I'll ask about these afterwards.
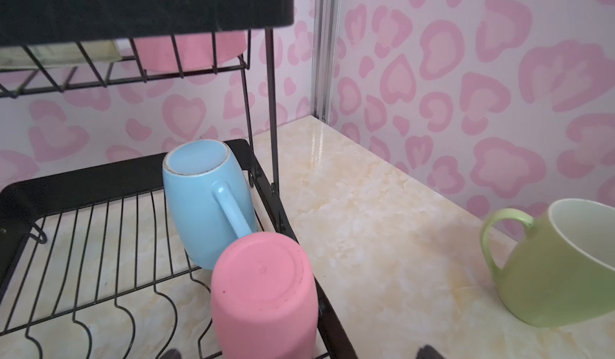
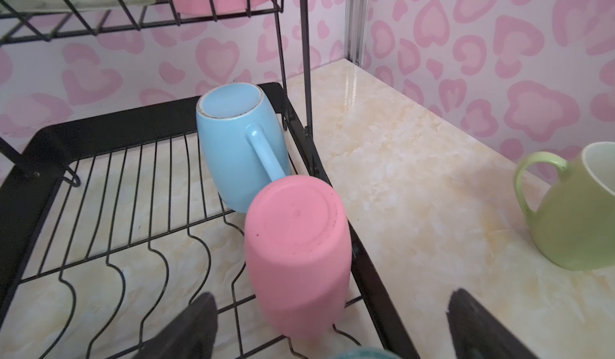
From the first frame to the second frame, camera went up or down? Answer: down
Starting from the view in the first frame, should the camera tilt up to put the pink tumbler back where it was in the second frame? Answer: no
